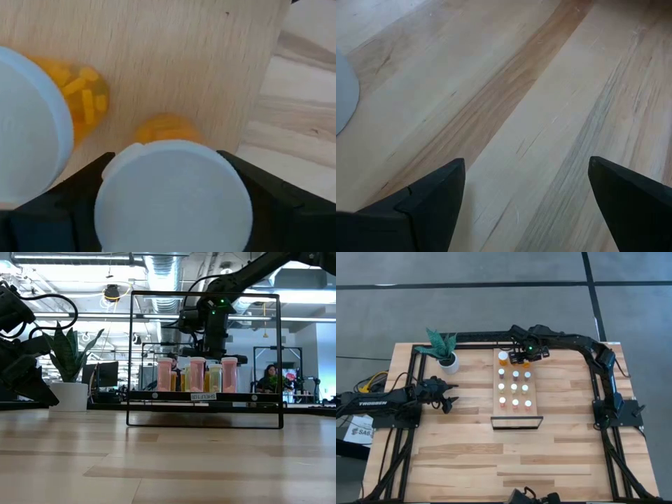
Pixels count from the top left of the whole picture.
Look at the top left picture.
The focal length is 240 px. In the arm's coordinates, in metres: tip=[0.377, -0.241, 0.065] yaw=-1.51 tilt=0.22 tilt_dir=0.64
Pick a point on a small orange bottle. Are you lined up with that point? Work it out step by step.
Small orange bottle: at (173, 200)
Where the gripper would land: (165, 161)
Error right in the image ≈ 0.003 m
Error up in the image ≈ 0.007 m, after correcting for the viewing angle (in raw pixels, the point is below the landing spot)
Image right, in the arm's axes = (cos(yaw), sin(yaw)) = (cos(-1.51), sin(-1.51)) = (0.061, -0.998)
Image up, in the arm's axes = (-sin(yaw), cos(yaw)) = (0.998, 0.061)
Move = error right × image right + error up × image up = 0.003 × (0.061, -0.998) + 0.007 × (0.998, 0.061) = (0.007, -0.003) m
New position = tip + move = (0.377, -0.241) + (0.007, -0.003) = (0.384, -0.244) m
Length of the move = √(0.007² + (-0.003)²) = 0.008 m
Lined up (within 0.02 m)? 0.008 < 0.02, so yes
